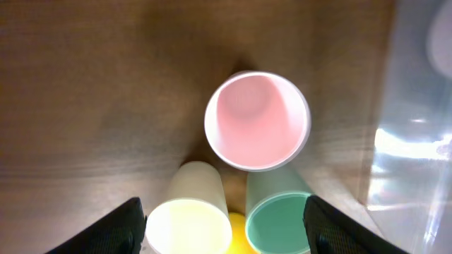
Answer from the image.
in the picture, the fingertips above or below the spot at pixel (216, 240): above
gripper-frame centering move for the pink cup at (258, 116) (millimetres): 34 to the right; 26 down
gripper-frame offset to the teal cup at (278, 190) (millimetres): 45 to the right; 63 down; 82 forward
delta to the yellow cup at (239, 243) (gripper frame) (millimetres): 14 to the right; 155 down; 100 forward
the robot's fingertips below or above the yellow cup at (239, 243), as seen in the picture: above
